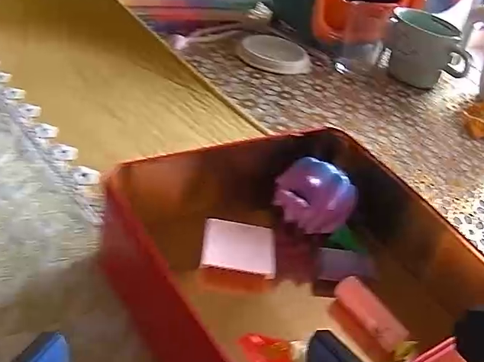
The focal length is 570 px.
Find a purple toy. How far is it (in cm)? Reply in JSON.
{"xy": [312, 193], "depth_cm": 34.9}
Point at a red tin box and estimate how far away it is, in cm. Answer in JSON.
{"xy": [164, 306], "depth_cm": 26.6}
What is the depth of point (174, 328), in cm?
26.2
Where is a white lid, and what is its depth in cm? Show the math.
Pixel: (274, 54)
Opposite edges: (237, 45), (311, 63)
Size in pixels = sqrt((311 - 237)^2 + (63 - 45)^2) = 76 px
True size: about 8.4 cm
Depth = focal length * true size / size in pixels = 570 * 8.4 / 76 = 63.0 cm
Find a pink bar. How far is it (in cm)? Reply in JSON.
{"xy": [370, 311], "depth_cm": 31.6}
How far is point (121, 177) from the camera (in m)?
0.322
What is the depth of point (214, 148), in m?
0.349
